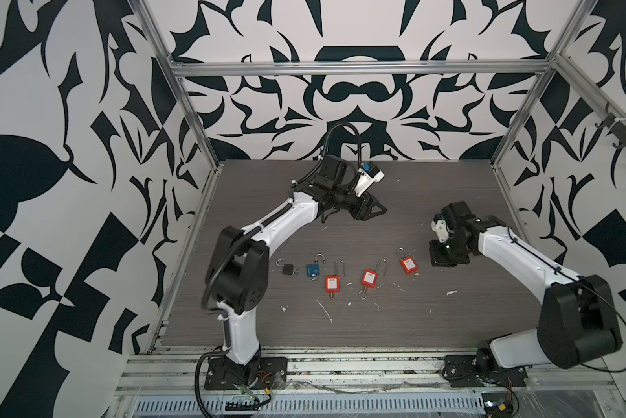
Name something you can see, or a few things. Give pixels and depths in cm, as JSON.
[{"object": "blue padlock", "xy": [314, 269], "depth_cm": 92.7}, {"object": "small black padlock", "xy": [286, 269], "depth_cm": 94.0}]
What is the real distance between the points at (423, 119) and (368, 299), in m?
0.700
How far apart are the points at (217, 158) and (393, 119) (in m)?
0.761
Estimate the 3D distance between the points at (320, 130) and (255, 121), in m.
0.249
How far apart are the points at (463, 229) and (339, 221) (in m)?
0.315
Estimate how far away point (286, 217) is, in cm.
58.0
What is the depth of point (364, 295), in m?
0.885
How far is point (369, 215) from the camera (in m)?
0.797
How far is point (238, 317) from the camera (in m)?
0.539
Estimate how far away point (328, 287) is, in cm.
88.4
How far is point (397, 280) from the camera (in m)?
0.917
